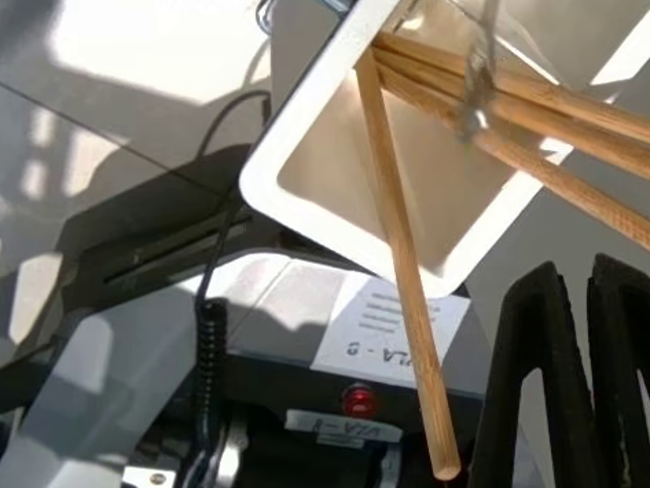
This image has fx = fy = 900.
At what distance from the camera does pixel column 616, row 8 appear? [inches] Answer: about 10.4 inches
Pixel column 74, row 25 is how far from the camera? [inches] Answer: about 32.6 inches
how far is it pixel column 616, row 8 to pixel column 195, row 374
[inches] Answer: about 20.0 inches
What's the distance to pixel column 575, row 66 from the camera position? [inches] Answer: about 10.6 inches
Tell me the distance from the viewpoint to pixel column 614, row 74. [inches] Answer: about 10.2 inches
